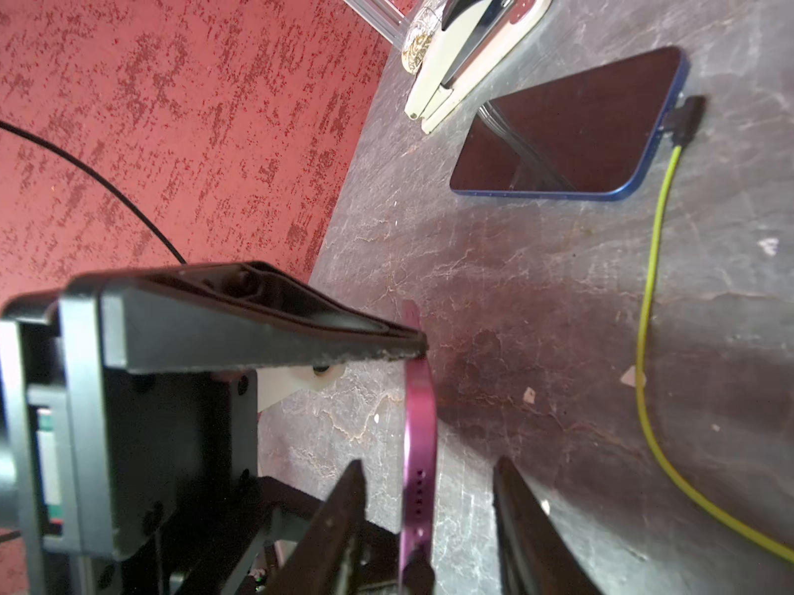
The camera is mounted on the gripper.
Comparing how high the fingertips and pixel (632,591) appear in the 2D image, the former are higher.
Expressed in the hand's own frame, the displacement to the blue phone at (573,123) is 8.2 cm to the right, 8.3 cm up and 14.5 cm forward.
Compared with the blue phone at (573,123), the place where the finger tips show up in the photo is lower.
